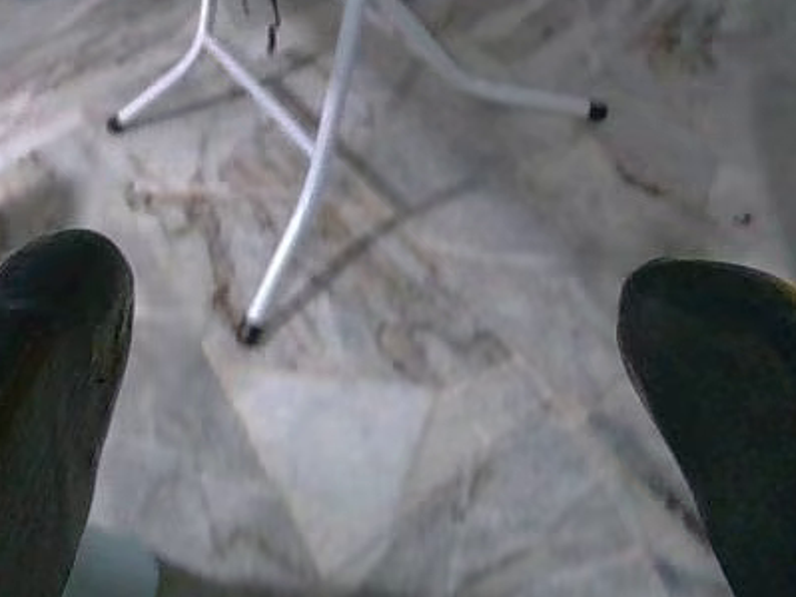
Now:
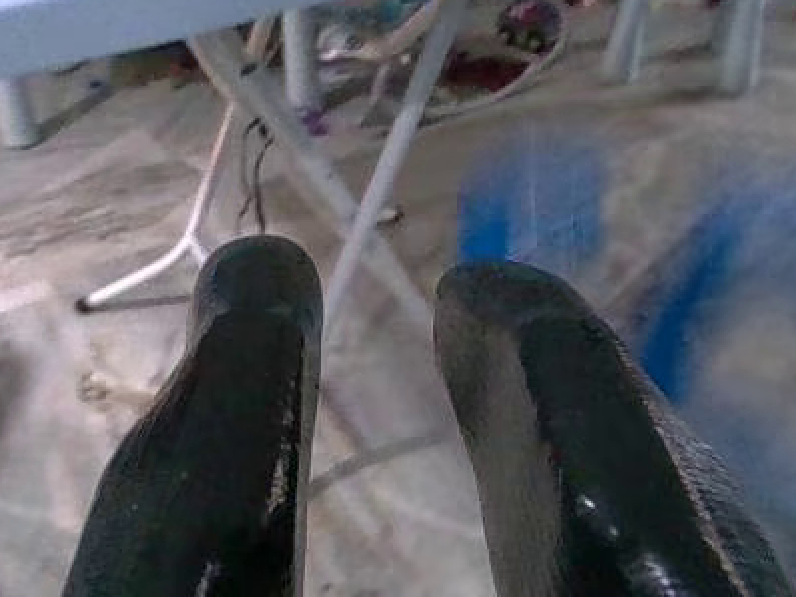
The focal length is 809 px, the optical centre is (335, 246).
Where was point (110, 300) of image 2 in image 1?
[140, 115]
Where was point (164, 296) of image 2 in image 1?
[190, 103]
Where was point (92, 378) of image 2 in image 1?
[136, 187]
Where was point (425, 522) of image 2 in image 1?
[470, 259]
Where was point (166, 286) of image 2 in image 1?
[190, 93]
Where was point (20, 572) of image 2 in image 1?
hidden
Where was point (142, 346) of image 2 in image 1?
[178, 151]
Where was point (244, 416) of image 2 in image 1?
on the gripper
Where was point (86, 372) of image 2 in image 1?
[130, 182]
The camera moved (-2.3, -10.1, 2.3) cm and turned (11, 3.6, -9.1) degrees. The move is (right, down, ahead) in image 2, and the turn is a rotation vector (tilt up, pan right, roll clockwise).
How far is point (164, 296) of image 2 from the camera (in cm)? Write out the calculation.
Same point in image 1: (190, 103)
Lens distortion: small
Without the rotation = (190, 103) rotated by (-11, -3.6, 9.1) degrees = (152, 233)
Disparity in y = 233 - 296 = -63 px
Pixels from centre = 233 - 246 = -13 px
Depth = (focal length * move down - pixels from centre * move ahead) / disparity = (809 * (-10.1) - (-13) * 2.3) / (-63) = (-8170.9 - (-29.9)) / (-63) = -8141 / (-63) = 129.2 cm
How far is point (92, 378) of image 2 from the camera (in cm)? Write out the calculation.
Same point in image 1: (136, 187)
Lens distortion: small
Without the rotation = (136, 187) rotated by (-11, -3.6, 9.1) degrees = (81, 307)
Disparity in y = 307 - 378 = -71 px
Pixels from centre = 307 - 246 = 61 px
Depth = (focal length * move down - pixels from centre * move ahead) / disparity = (809 * (-10.1) - 61 * 2.3) / (-71) = (-8170.9 - 140.3) / (-71) = -8311.2 / (-71) = 117.1 cm
